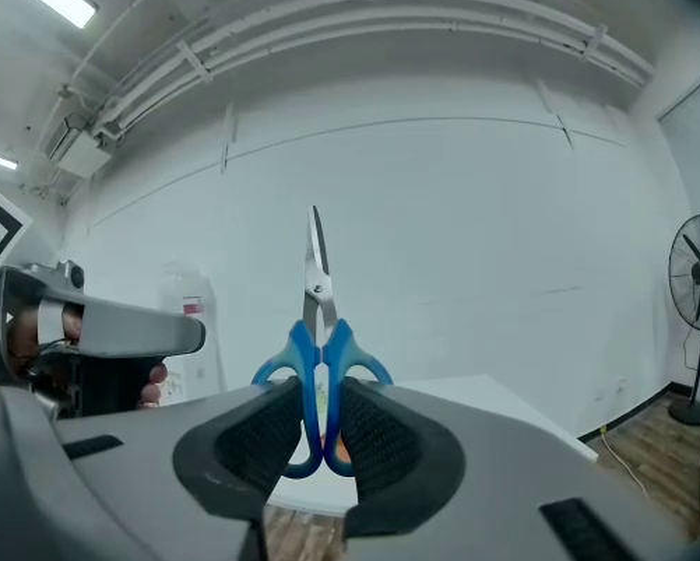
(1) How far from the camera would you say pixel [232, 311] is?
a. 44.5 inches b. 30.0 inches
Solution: a
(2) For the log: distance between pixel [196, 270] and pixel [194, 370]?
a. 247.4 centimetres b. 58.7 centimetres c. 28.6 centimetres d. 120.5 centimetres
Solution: b
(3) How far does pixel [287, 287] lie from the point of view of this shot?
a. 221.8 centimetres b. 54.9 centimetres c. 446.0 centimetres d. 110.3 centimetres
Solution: d
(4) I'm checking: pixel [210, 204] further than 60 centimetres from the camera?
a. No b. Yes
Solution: b
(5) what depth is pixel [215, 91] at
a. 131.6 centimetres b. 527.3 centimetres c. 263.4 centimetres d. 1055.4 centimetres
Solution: a
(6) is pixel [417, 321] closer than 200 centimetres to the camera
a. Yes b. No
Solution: a
